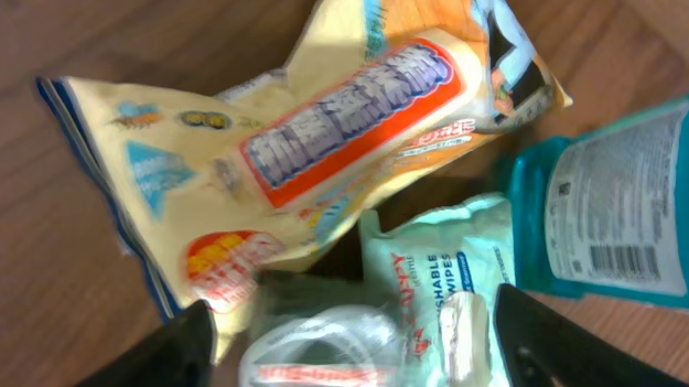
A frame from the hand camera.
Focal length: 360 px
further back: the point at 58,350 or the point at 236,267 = the point at 58,350
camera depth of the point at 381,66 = 141 millimeters
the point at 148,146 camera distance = 133 millimeters
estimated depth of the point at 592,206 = 123 millimeters
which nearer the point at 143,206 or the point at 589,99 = the point at 143,206
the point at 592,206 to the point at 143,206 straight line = 160 millimeters
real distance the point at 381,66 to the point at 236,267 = 95 millimeters
